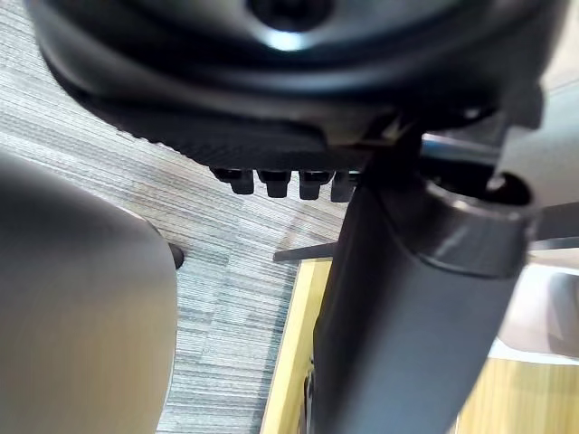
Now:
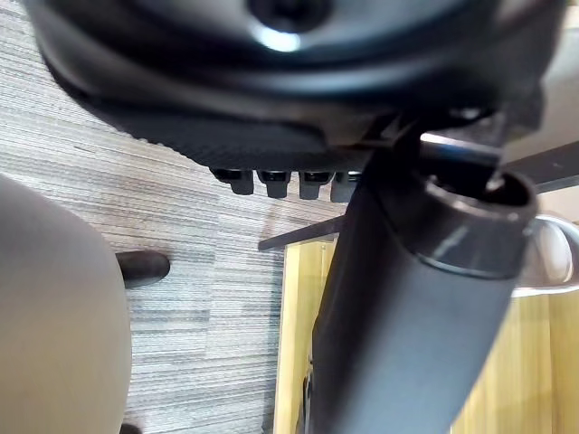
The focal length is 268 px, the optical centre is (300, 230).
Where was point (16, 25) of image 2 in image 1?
hidden
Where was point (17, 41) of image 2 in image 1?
hidden
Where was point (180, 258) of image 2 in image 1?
[194, 255]
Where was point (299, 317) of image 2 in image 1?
[302, 338]
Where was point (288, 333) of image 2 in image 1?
[288, 351]
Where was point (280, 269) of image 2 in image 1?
[292, 284]
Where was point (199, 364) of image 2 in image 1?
[192, 367]
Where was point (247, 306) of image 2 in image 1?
[252, 315]
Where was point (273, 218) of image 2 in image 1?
[294, 231]
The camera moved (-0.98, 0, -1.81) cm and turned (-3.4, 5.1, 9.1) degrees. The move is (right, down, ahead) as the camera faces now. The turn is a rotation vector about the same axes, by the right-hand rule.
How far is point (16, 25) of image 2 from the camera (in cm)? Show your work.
In image 1: hidden, so can't triangulate
Depth by eye ≈ 43.3 cm
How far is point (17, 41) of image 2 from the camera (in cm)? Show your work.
In image 1: hidden, so can't triangulate
Depth by eye ≈ 43.4 cm
